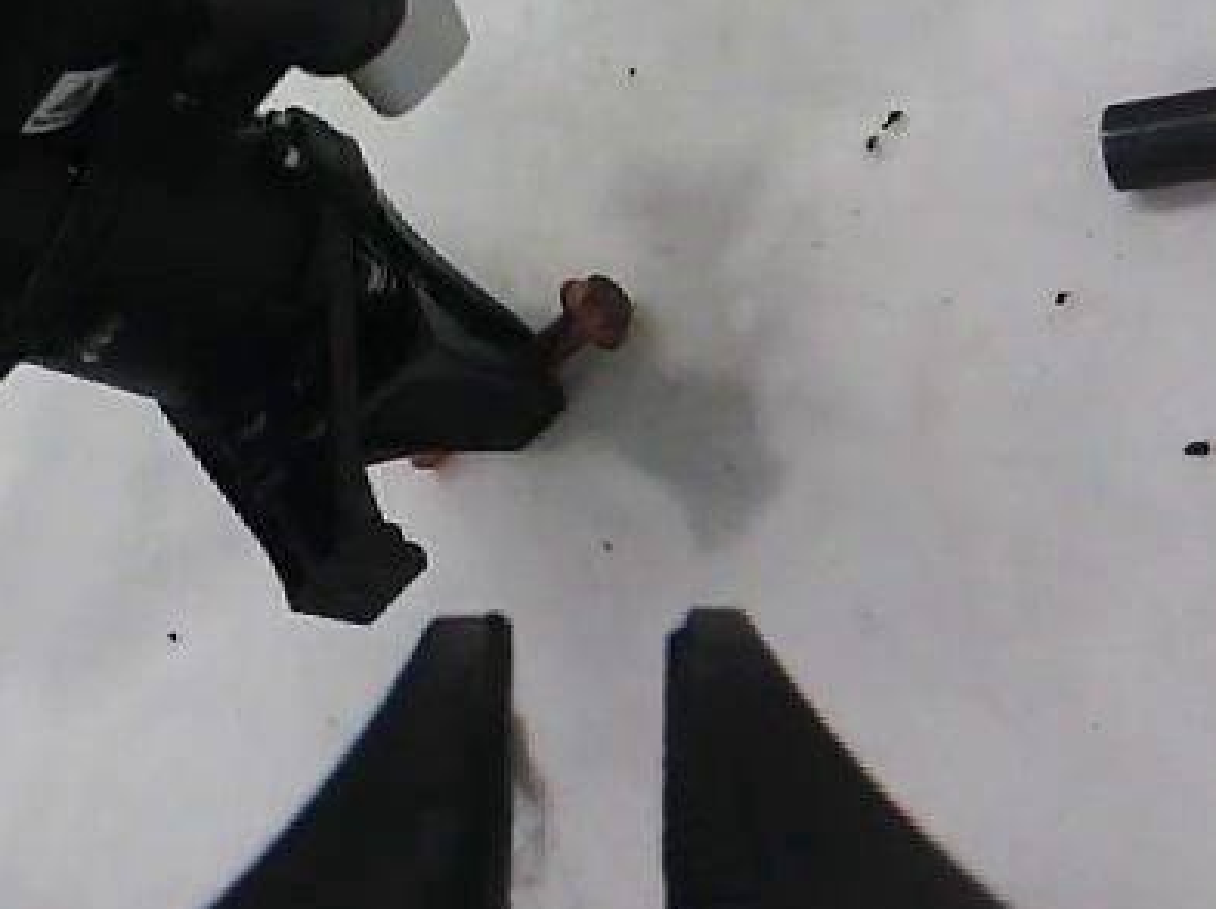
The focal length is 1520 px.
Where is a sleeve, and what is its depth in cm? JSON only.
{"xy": [1205, 128], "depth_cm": 29.5}
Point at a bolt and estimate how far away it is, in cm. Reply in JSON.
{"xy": [592, 301], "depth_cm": 36.8}
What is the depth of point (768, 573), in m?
0.338
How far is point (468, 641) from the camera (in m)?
0.112
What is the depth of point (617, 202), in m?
0.396
